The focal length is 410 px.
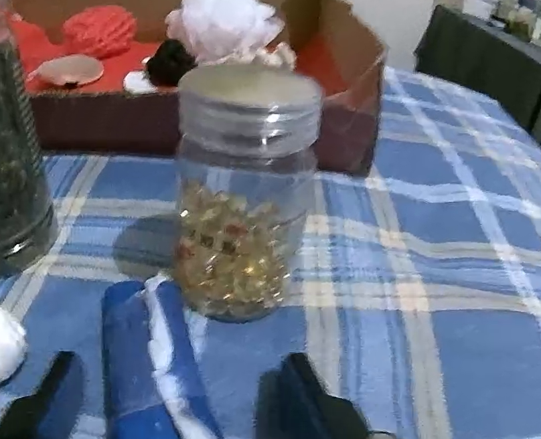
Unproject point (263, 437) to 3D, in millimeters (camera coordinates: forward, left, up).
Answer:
(107, 0, -62)

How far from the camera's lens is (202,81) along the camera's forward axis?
0.109 meters

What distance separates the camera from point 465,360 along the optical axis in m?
0.133

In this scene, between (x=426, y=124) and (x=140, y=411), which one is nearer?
(x=140, y=411)

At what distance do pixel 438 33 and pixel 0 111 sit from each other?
128.5cm

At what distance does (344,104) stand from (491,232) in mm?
102

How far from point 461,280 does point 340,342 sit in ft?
0.227

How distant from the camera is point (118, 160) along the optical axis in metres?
0.212

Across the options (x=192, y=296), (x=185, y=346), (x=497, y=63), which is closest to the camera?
(x=185, y=346)

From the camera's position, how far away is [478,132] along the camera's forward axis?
0.311 meters

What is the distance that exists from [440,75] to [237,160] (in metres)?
1.191

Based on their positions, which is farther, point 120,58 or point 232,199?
point 120,58

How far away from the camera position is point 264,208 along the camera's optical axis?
0.117 m

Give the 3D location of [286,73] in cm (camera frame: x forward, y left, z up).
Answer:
(12.0, -0.6, 4.4)

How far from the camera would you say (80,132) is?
0.676 ft

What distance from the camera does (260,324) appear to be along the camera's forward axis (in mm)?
140

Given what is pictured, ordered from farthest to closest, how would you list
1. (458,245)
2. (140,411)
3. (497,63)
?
(497,63) > (458,245) > (140,411)

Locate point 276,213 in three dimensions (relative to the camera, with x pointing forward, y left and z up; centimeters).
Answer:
(12.0, -0.2, 0.2)

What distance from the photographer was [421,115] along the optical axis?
32.1 cm

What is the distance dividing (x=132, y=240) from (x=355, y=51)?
17.7 centimetres

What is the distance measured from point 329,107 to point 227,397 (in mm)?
138

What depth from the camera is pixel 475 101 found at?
39.2 cm

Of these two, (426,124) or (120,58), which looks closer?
(426,124)
